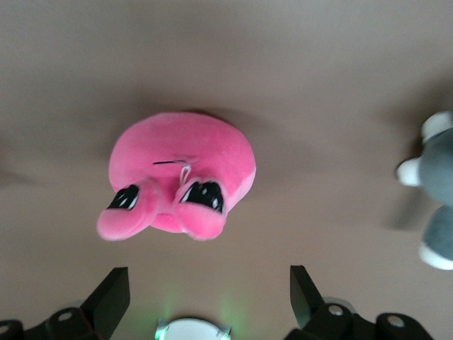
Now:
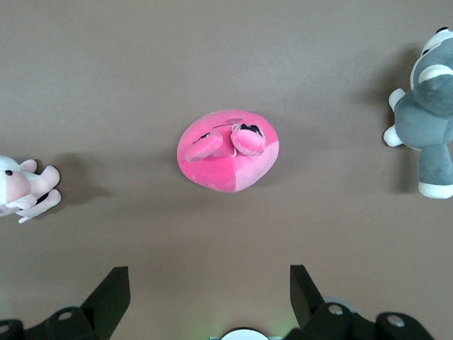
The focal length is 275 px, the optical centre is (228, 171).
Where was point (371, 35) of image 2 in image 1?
[439, 20]
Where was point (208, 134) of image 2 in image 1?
[136, 198]
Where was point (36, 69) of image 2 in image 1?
out of view
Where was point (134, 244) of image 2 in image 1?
[70, 236]
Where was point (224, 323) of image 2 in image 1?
[172, 311]
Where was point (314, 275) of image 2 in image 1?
[274, 287]
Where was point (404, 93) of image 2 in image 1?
[449, 127]
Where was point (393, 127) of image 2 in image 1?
[416, 164]
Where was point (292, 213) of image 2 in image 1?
[261, 232]
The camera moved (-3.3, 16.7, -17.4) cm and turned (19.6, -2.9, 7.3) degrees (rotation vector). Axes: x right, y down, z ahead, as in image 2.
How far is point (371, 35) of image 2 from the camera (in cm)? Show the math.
Match in image 1: (439, 20)
Lens distortion: small
With the camera's turn undone = (439, 20) rotated by (-19.6, 2.9, -7.3) degrees = (419, 100)
Parallax in y = 100 − 35 = 65 px
Pixels from centre = 100 − 171 = -71 px
Depth = (focal length × move down − pixels from centre × move ahead) ÷ parallax = (275 × 16.7 − (-71) × (-17.4)) ÷ 65 = (4592.5 − 1235.4) ÷ 65 = 3357.1 ÷ 65 = 51.6 cm
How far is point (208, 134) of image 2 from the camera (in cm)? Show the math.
Match in image 1: (136, 198)
Lens distortion: small
With the camera's turn undone = (136, 198) rotated by (-19.6, 2.9, -7.3) degrees = (153, 311)
Parallax in y = 311 − 134 = 177 px
Pixels from centre = 311 − 171 = 140 px
Depth = (focal length × move down − pixels from centre × move ahead) ÷ parallax = (275 × 16.7 − 140 × (-17.4)) ÷ 177 = (4592.5 − (-2436)) ÷ 177 = 7028.5 ÷ 177 = 39.7 cm
